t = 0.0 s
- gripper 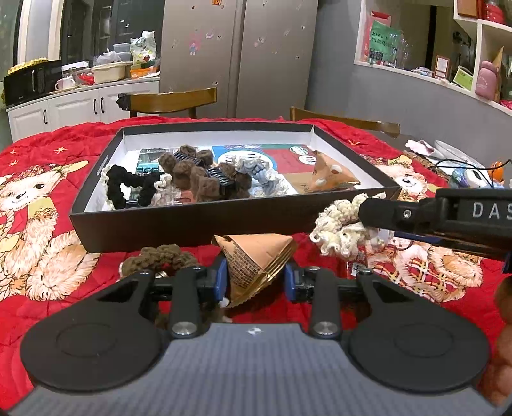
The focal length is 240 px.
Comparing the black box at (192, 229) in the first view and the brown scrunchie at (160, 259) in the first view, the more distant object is the black box.
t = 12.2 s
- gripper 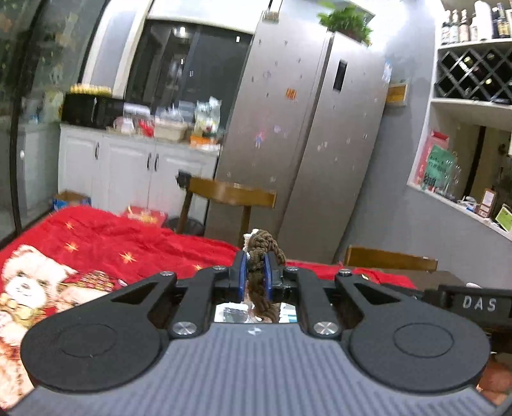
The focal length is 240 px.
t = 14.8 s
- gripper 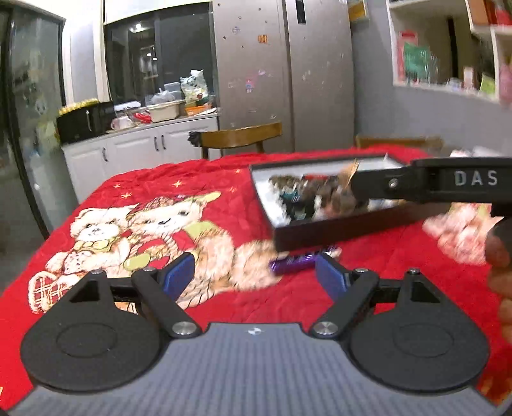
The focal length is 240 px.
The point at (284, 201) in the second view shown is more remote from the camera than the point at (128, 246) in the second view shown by 102 cm.
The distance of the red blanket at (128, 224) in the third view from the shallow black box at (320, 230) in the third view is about 30 cm.
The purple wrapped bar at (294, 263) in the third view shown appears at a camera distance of 25 cm.
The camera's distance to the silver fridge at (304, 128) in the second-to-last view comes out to 132 cm.
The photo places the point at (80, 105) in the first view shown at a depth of 126 cm.
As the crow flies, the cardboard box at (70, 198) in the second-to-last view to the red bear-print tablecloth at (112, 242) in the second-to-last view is 166 cm.
